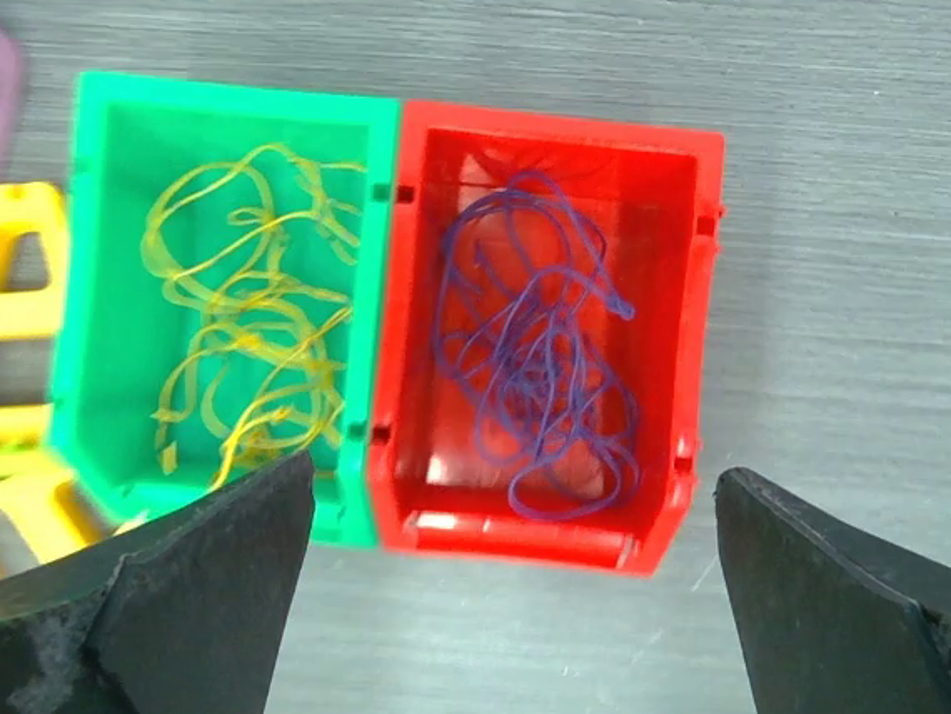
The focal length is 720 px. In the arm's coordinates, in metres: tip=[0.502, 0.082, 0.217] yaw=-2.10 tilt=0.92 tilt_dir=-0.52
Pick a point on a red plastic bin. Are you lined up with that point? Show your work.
Red plastic bin: at (636, 174)
Spot straight below the gripper: (523, 444)
Gap right in the picture ≈ 0.046 m
Gap up in the picture ≈ 0.112 m
Picture right, in the arm's axes = (cos(yaw), sin(yaw)) = (cos(-2.10), sin(-2.10)) = (-0.505, -0.863)
Picture up, in the arm's axes = (-sin(yaw), cos(yaw)) = (0.863, -0.505)
Move = gap right * picture right + gap up * picture up = 0.046 * (-0.505, -0.863) + 0.112 * (0.863, -0.505) = (0.073, -0.096) m
Target = tip + move = (0.502, 0.082) + (0.073, -0.096) = (0.575, -0.014) m
Distance to move = sqrt(0.073^2 + (-0.096)^2) = 0.121 m
Lined up (within 0.02 m)? 0.121 >= 0.02, so no
